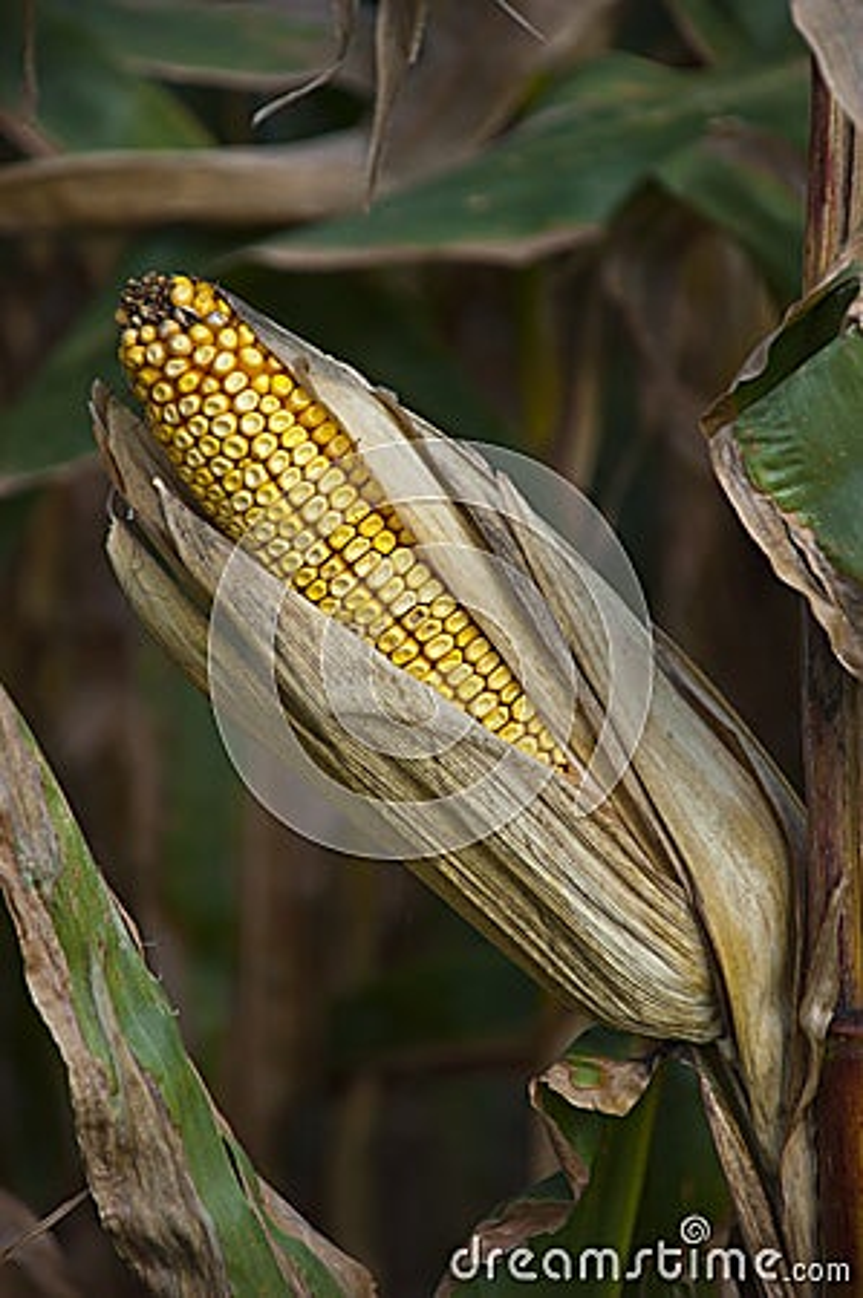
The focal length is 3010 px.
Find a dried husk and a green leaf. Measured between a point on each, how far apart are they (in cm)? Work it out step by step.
Dried husk: pixel (555, 866), depth ≈ 66.8 cm
Green leaf: pixel (558, 165), depth ≈ 102.7 cm
Offset in the image plane ≈ 21.4 cm
Depth offset = 102.7 - 66.8 = 35.9 cm
Straight-line distance = √(offset in the image plane² + depth offset²) = √(21.4² + 35.9²) = 41.8 cm
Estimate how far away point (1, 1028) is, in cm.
129.9
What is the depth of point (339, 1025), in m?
1.310
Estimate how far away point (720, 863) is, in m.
0.676
